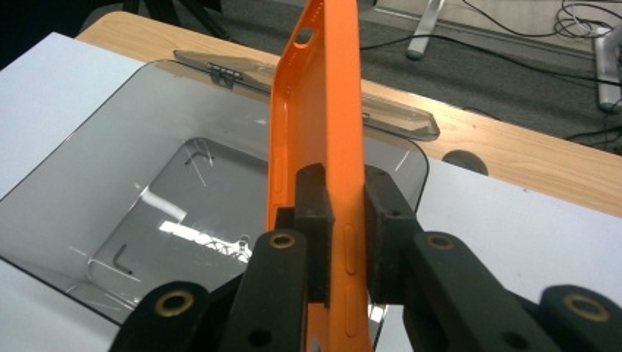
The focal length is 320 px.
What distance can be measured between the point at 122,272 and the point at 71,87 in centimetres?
25.1

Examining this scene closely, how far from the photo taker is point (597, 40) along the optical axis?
1.411 meters

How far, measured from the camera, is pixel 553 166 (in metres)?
0.348

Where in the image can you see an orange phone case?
[316,132]

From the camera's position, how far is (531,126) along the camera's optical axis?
1.215 m

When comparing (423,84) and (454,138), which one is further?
(423,84)

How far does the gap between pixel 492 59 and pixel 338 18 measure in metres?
1.588

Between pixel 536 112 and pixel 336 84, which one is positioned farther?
pixel 536 112

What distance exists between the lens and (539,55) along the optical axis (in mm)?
1422

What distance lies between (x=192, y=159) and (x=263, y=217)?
0.098m

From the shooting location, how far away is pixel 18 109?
355mm

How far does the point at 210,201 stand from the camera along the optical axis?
0.296 meters

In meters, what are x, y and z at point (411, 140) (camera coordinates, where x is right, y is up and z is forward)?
(0.071, 0.025, 0.223)

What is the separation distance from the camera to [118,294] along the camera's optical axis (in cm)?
25.2

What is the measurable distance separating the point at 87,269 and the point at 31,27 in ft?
3.636

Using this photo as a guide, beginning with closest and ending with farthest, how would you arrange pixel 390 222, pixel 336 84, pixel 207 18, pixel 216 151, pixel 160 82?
pixel 390 222, pixel 336 84, pixel 160 82, pixel 216 151, pixel 207 18

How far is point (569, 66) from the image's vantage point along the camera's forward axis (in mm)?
1388

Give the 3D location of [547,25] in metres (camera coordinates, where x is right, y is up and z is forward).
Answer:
(1.151, 0.725, 1.532)
